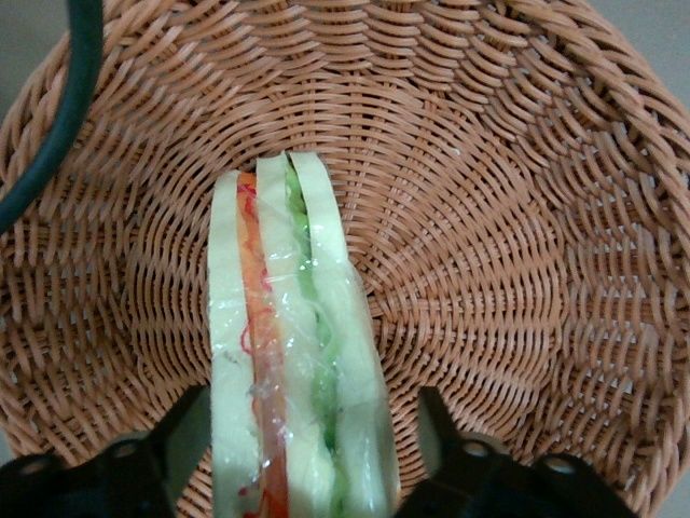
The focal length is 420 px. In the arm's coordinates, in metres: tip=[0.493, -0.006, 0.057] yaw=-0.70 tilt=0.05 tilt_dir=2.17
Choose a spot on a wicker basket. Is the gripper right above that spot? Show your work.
Wicker basket: at (518, 216)
Going straight down, the gripper lands at: (316, 398)
Offset right in the picture ≈ 0.089 m
Offset up in the picture ≈ 0.068 m
Picture right, in the arm's axes = (cos(yaw), sin(yaw)) = (cos(-0.70), sin(-0.70)) = (0.765, -0.644)
Picture up, in the arm's axes = (-sin(yaw), cos(yaw)) = (0.644, 0.765)
Move = offset right × picture right + offset up × picture up = 0.089 × (0.765, -0.644) + 0.068 × (0.644, 0.765) = (0.112, -0.005) m
Goal = tip + move = (0.493, -0.006) + (0.112, -0.005) = (0.605, -0.011) m
Length of the move = √(0.112² + (-0.005)²) = 0.112 m
Lined up (within 0.02 m)? 0.112 ≥ 0.02, so no
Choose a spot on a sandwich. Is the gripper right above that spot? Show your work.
Sandwich: at (291, 355)
Going straight down, the gripper lands at: (316, 398)
Offset right in the picture ≈ -0.003 m
Offset up in the picture ≈ 0.030 m
Picture right, in the arm's axes = (cos(yaw), sin(yaw)) = (cos(-0.70), sin(-0.70)) = (0.765, -0.644)
Picture up, in the arm's axes = (-sin(yaw), cos(yaw)) = (0.644, 0.765)
Move = offset right × picture right + offset up × picture up = -0.003 × (0.765, -0.644) + 0.030 × (0.644, 0.765) = (0.017, 0.025) m
Goal = tip + move = (0.493, -0.006) + (0.017, 0.025) = (0.510, 0.019) m
Length of the move = √(0.017² + 0.025²) = 0.030 m
Lined up (within 0.02 m)? 0.030 ≥ 0.02, so no
